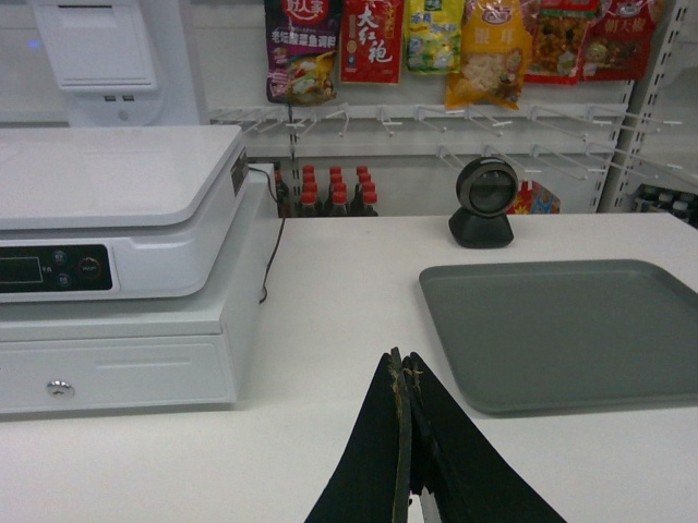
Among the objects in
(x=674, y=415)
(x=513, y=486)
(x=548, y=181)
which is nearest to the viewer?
(x=513, y=486)

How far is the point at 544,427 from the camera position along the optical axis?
0.395 meters

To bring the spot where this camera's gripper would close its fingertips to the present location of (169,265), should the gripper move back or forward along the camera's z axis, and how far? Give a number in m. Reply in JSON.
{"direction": "forward", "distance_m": 0.236}

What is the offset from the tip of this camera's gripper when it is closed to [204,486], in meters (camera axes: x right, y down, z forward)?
(-0.130, 0.148, 0.244)

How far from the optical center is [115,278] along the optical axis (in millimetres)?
330

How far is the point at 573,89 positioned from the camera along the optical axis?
3.663 feet

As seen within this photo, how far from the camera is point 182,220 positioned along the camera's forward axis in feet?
1.092

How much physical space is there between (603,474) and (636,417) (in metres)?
0.082

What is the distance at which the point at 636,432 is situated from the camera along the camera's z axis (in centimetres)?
39.2

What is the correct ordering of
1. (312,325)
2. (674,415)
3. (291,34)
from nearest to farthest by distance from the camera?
(674,415), (312,325), (291,34)

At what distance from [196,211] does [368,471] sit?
1.097ft

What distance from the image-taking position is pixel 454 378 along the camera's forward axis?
435 millimetres

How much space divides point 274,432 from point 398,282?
11.13 inches

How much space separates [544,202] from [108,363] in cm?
96.1

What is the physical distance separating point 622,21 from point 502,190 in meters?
0.682

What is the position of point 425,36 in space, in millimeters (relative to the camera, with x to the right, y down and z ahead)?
(153, -537, 1006)

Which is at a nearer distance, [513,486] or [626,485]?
[513,486]

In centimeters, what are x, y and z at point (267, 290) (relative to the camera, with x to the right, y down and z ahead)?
(-12.1, 2.6, 58.7)

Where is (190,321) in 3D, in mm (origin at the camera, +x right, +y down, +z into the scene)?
(-134, 41, 349)

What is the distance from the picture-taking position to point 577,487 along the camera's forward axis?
0.347m

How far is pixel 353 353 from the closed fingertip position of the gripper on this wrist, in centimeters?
38.5

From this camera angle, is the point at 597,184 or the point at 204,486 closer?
the point at 204,486

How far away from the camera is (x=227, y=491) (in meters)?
0.341

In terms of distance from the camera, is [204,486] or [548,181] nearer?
[204,486]

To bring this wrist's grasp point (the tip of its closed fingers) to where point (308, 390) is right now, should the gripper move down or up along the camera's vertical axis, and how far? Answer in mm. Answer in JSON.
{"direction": "down", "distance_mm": 95}

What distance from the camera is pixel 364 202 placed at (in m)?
0.960
